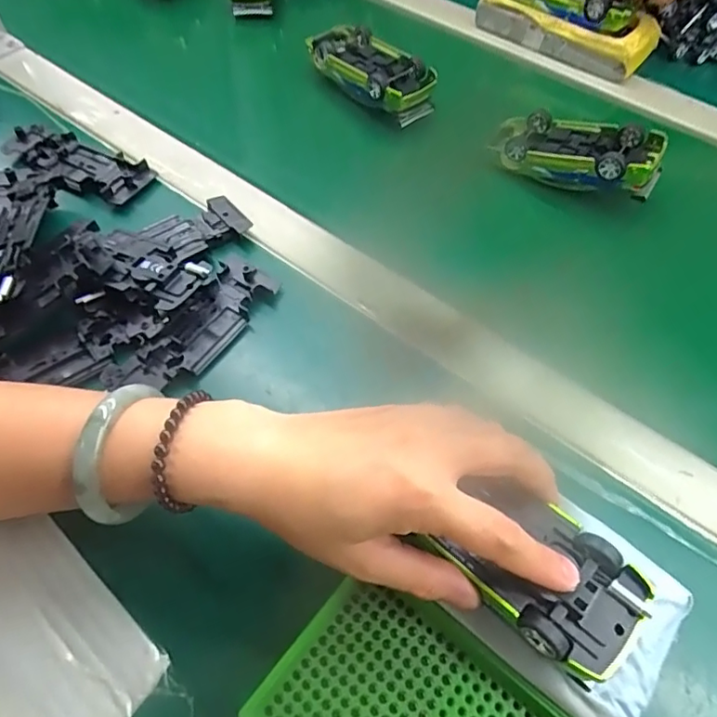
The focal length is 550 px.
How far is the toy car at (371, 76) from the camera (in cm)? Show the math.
Endpoints: (306, 39), (433, 111)
Physical size ≈ 13.1 cm
Size in pixels = √((433 - 306)² + (111 - 39)²) = 146 px
Depth = focal length × physical size / size in pixels = 550 × 13.1 / 146 = 49.3 cm
